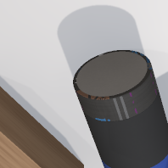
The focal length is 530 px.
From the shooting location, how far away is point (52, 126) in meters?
0.267

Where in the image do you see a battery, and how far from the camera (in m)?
(128, 123), 0.223 m

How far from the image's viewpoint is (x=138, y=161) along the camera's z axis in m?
0.236

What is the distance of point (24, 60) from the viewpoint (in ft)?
0.795

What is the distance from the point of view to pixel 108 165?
245 mm

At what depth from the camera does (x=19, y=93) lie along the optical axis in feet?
0.832

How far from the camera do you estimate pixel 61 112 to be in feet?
0.858

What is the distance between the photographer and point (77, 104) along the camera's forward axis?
0.259 m
